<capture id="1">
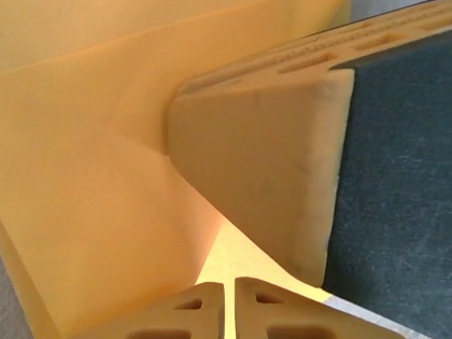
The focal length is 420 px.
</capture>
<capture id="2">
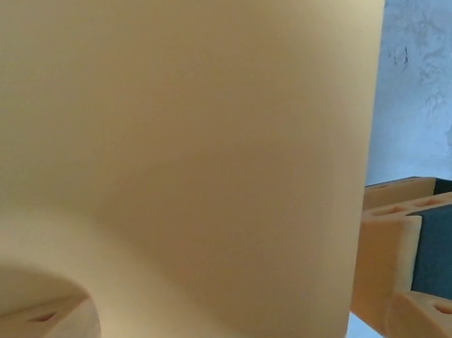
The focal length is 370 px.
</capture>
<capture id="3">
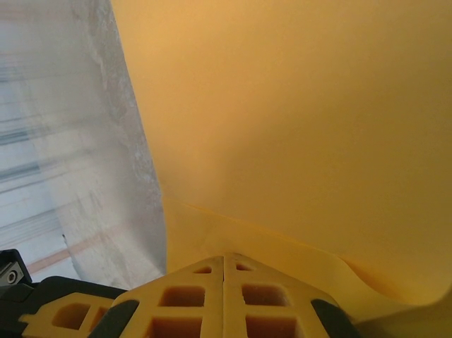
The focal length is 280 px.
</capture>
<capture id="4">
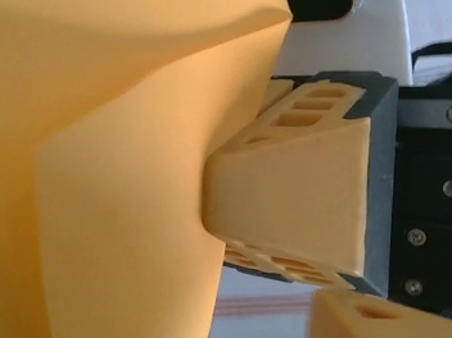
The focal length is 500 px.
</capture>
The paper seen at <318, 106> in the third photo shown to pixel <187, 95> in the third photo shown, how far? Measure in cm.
About 4.1cm

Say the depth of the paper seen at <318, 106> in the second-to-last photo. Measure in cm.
About 5.0cm

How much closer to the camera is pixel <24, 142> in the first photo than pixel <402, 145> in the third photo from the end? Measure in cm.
16.8cm

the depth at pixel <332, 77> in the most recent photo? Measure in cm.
About 15.1cm

